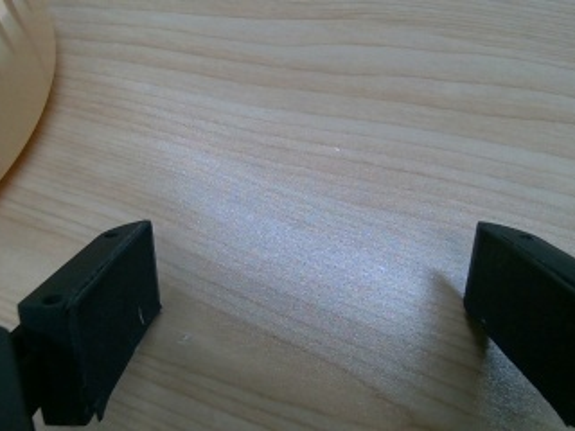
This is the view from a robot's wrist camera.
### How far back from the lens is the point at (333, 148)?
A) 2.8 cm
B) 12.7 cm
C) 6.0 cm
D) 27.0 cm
B)

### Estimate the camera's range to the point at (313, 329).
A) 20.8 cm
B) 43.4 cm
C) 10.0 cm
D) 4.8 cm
C)

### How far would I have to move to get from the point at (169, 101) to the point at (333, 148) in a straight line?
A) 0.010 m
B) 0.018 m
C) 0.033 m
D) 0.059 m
D)

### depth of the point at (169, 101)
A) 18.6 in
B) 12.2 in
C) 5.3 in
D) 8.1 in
C)

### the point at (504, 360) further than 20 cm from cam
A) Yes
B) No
B)

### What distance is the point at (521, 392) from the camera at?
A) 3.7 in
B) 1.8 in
A)

